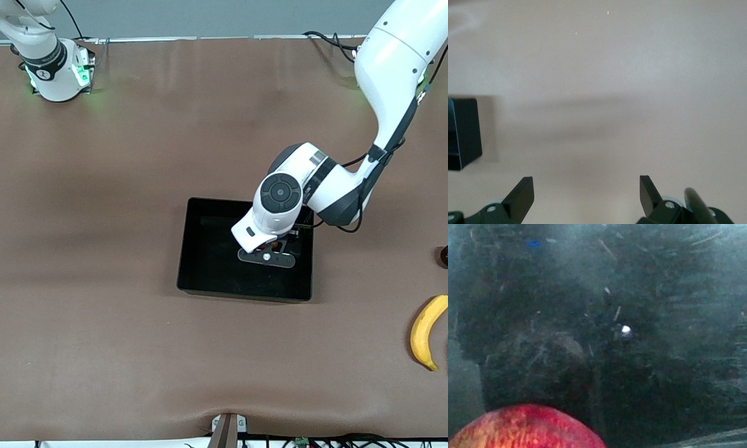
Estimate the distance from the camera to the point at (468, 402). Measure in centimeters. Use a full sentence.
The estimated depth of the point at (468, 402) from the camera is 20.4 centimetres.
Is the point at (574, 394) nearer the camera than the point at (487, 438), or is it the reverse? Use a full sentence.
Checking the point at (574, 394) against the point at (487, 438), the one with less depth is the point at (487, 438).
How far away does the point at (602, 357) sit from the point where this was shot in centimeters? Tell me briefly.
The depth of the point at (602, 357) is 20.4 centimetres.
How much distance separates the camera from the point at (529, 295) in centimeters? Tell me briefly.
The camera depth at the point at (529, 295) is 19.4 centimetres.
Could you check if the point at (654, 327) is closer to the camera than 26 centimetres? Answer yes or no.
yes
